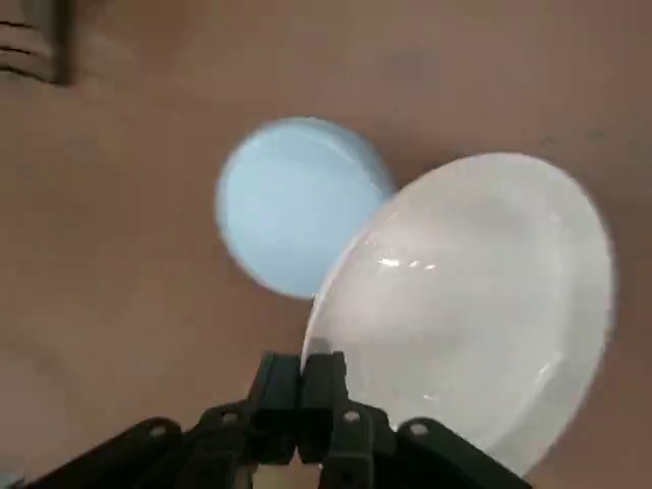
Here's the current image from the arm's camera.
depth at the spot at pixel (x=28, y=269): 56.9 cm
depth of the spot at pixel (x=195, y=245): 45.4 cm
direct distance the spot at pixel (x=195, y=245)–the spot at pixel (x=74, y=430): 47.7 cm
camera range to the spot at pixel (x=301, y=310): 43.5 cm
dist the spot at pixel (x=108, y=25) to the spot at pixel (x=448, y=103): 35.0 cm
